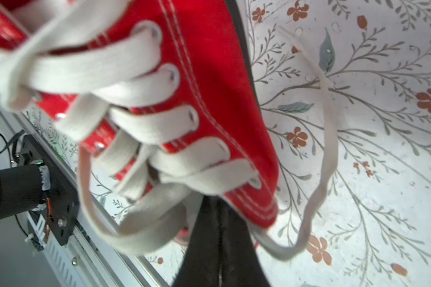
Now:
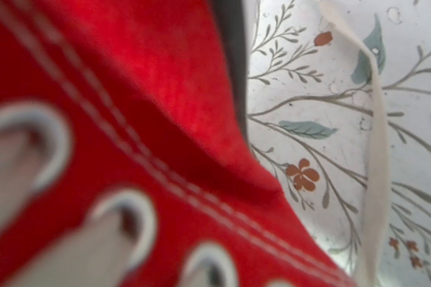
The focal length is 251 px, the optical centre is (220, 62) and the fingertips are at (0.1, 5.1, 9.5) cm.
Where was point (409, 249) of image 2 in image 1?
[365, 166]
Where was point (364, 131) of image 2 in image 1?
[329, 101]
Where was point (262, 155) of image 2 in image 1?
[270, 130]
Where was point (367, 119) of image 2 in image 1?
[330, 93]
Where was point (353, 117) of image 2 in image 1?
[321, 94]
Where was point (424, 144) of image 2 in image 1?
[364, 102]
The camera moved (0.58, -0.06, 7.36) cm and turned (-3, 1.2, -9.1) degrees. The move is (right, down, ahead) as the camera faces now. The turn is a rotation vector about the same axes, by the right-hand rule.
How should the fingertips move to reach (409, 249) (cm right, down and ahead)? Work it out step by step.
In image 1: (365, 166)
Lens distortion: small
Corrected for the turn = (365, 166) rotated by (3, -1.2, 9.1) degrees = (338, 170)
Shift in y = 170 - 249 = -79 px
Pixels from centre = 170 - 62 = 108 px
Depth = (focal length · move down - pixels from centre · move ahead) / shift = (251 · (-0.06) - 108 · 7.36) / (-79) = (-15.06 - 794.88) / (-79) = -809.94 / (-79) = 10.3 cm
Right of the camera ≈ 7.8 cm
Down from the camera ≈ 7.2 cm
From the fingertips = (right, down, depth) - fingertips = (7.8, 7.2, 10.3) - (0.1, 5.1, 9.5) = (7.7, 2.1, 0.8) cm
Would closing now pinch that exact spot? no
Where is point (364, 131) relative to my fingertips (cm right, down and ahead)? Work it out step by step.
In image 1: (329, 101)
Lens distortion: small
Corrected for the turn = (329, 101) rotated by (3, -1.2, 9.1) degrees = (316, 103)
Shift in x = 316 - 364 = -48 px
Pixels from centre = 316 - 220 = 96 px
Depth = (focal length · move right - pixels from centre · move ahead) / shift = (251 · 0.58 - 96 · 7.36) / (-48) = (145.58 - 706.56) / (-48) = -560.98 / (-48) = 11.7 cm
Right of the camera ≈ 6.7 cm
Down from the camera ≈ 3.0 cm
From the fingertips = (right, down, depth) - fingertips = (6.7, 3.0, 11.7) - (0.1, 5.1, 9.5) = (6.6, -2.1, 2.2) cm
Would closing now pinch that exact spot? no
